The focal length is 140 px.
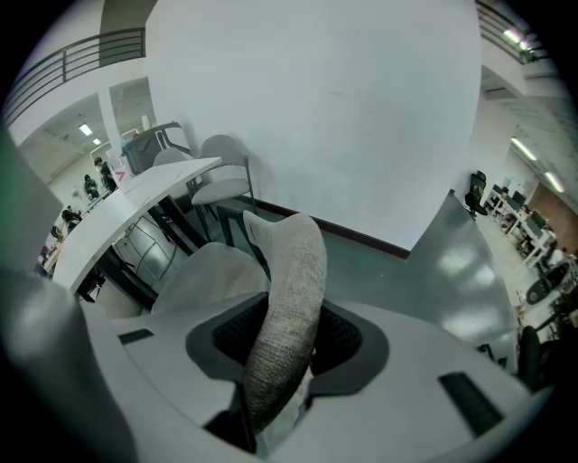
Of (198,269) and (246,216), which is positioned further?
(198,269)

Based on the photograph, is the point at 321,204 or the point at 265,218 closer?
the point at 321,204

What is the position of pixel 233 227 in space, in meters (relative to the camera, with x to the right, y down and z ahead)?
(-0.540, 0.003, 1.235)

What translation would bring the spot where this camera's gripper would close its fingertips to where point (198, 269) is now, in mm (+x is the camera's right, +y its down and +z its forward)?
(-298, 89, 282)

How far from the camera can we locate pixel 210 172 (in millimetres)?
1468

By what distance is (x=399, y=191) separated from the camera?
2.305 feet

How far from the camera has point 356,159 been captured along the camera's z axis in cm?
73.6

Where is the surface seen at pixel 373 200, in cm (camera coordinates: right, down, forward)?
(56.6, -18.2, 82.9)

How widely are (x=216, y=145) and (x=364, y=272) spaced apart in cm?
150.6

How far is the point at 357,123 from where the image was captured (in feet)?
1.99

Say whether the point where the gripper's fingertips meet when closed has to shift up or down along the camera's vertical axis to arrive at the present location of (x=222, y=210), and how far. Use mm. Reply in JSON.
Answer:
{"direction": "up", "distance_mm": 100}

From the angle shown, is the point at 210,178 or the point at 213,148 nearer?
the point at 213,148

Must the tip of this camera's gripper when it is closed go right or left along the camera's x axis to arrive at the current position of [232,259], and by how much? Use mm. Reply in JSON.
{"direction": "left", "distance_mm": 193}

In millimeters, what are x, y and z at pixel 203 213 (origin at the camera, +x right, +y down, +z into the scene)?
(-999, -153, 1410)

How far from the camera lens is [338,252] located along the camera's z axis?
100.2 cm

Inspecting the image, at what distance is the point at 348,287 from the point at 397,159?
836 mm

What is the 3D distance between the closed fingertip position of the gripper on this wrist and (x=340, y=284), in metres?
0.85

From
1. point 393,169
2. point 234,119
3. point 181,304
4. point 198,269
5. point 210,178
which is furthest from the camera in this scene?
point 210,178

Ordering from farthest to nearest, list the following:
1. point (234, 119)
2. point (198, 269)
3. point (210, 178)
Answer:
point (210, 178)
point (234, 119)
point (198, 269)

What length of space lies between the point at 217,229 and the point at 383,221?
1.43 metres

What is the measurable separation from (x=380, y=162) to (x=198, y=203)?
117.0cm

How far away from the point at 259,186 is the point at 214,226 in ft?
1.98

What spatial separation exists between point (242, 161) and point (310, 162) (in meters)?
0.54

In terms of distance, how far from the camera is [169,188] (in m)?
0.28

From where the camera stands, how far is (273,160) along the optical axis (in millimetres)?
1021

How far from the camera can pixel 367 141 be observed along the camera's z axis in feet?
2.11

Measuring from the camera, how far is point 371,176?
749 mm
